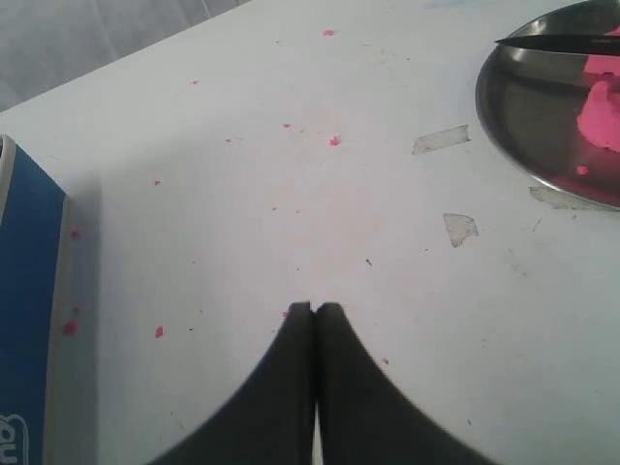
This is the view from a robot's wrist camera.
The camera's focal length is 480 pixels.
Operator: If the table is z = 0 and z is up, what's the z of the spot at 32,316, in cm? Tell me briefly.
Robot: Its height is 3.0 centimetres.
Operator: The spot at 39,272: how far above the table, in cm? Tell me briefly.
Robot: Its height is 2.8 centimetres.
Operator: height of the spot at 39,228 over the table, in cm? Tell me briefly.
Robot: It's 3.7 centimetres up.
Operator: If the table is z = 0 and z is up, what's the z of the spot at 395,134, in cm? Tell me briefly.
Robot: It's 0.0 centimetres up.
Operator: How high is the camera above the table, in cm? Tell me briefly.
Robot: It's 30.6 centimetres up.
